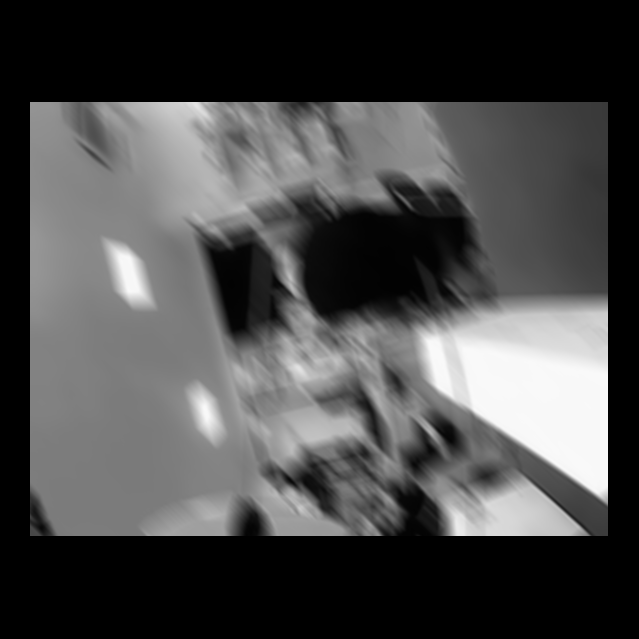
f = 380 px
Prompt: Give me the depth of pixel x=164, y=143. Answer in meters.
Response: 4.42 m

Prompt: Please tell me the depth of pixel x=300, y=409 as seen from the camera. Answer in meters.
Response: 5.74 m

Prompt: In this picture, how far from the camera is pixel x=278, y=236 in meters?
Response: 6.04 m

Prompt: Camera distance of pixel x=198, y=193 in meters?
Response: 4.55 m

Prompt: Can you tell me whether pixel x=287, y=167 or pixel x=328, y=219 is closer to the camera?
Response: Pixel x=328, y=219

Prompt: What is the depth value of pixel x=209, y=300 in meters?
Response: 5.91 m

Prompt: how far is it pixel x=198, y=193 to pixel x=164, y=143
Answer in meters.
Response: 0.89 m

